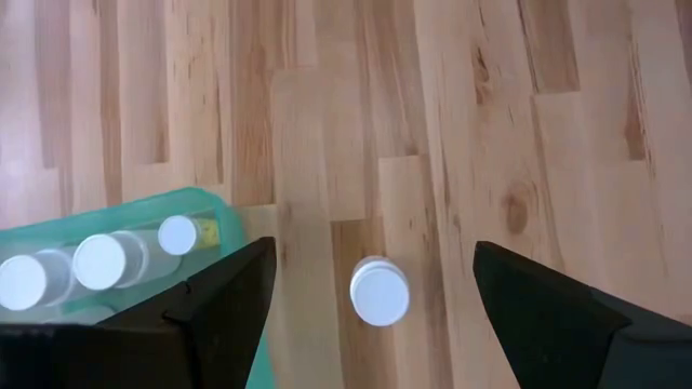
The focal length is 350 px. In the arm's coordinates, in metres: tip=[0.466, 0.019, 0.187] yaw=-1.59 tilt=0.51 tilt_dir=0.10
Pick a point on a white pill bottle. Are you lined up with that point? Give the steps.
White pill bottle: at (380, 292)
Going straight down, the gripper lands at: (376, 255)
Error right in the image: about 0.000 m
Error up in the image: about -0.023 m
Image right, in the arm's axes = (cos(yaw), sin(yaw)) = (cos(-1.59), sin(-1.59)) = (-0.019, -1.000)
Image up, in the arm's axes = (-sin(yaw), cos(yaw)) = (1.000, -0.019)
Move = error right * image right + error up * image up = 0.000 * (-0.019, -1.000) + (-0.023) * (1.000, -0.019) = (-0.023, 0.000) m
Goal = tip + move = (0.466, 0.019) + (-0.023, 0.000) = (0.443, 0.019) m
Distance to move = sqrt((-0.023)^2 + 0.000^2) = 0.023 m
Lined up (within 0.02 m)? 0.023 >= 0.02, so no
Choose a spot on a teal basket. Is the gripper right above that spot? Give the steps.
Teal basket: at (130, 222)
Going straight down, the gripper lands at: (376, 255)
Error right in the image: about -0.170 m
Error up in the image: about 0.024 m
Image right, in the arm's axes = (cos(yaw), sin(yaw)) = (cos(-1.59), sin(-1.59)) = (-0.019, -1.000)
Image up, in the arm's axes = (-sin(yaw), cos(yaw)) = (1.000, -0.019)
Move = error right * image right + error up * image up = -0.170 * (-0.019, -1.000) + 0.024 * (1.000, -0.019) = (0.027, 0.170) m
Goal = tip + move = (0.466, 0.019) + (0.027, 0.170) = (0.493, 0.189) m
Distance to move = sqrt(0.027^2 + 0.170^2) = 0.172 m
Lined up (within 0.02 m)? 0.172 >= 0.02, so no
